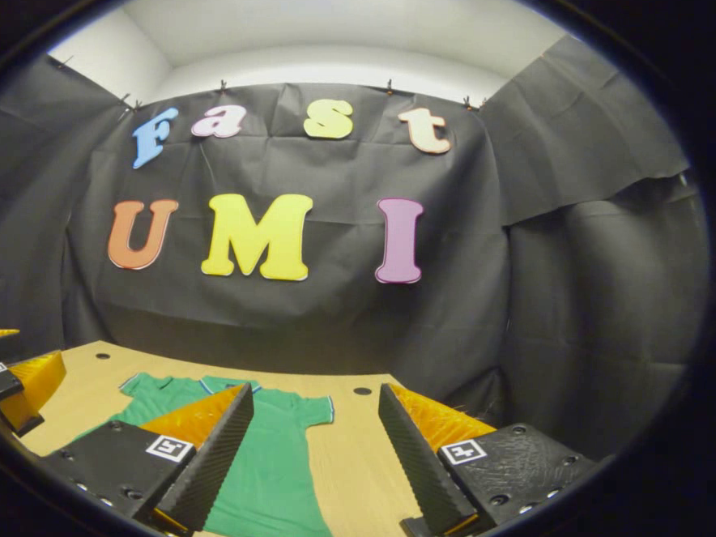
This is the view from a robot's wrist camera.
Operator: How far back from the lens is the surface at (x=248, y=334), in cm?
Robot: About 73.7 cm.
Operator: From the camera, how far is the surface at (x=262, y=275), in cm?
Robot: 76.6 cm from the camera.
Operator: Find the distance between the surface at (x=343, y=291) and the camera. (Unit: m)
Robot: Its depth is about 0.788 m.
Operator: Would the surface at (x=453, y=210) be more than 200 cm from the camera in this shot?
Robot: no
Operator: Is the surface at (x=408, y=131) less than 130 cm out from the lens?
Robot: yes
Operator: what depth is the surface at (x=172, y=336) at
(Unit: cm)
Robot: Depth: 67.7 cm.
